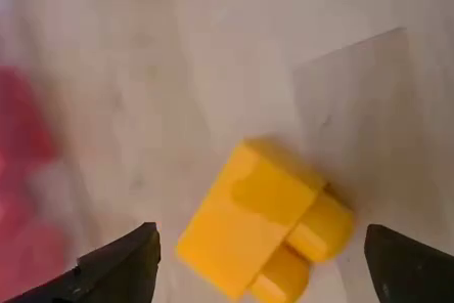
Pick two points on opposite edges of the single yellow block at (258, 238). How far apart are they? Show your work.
Physical span ≈ 6.6 cm
Endpoints: (219, 290), (312, 168)
Span in the image = √((312 − 219)² + (290 − 168)²) = 153 px
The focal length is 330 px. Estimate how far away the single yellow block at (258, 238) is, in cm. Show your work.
Depth = focal length × physical span ÷ span in the image = 330 × 6.6 ÷ 153 = 14.2 cm
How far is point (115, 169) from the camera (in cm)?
19.8
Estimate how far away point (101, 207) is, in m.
0.21
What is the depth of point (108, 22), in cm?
18.1
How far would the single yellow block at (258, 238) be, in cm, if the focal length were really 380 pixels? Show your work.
Depth = focal length × physical span ÷ span in the image = 380 × 6.6 ÷ 153 = 16.4 cm
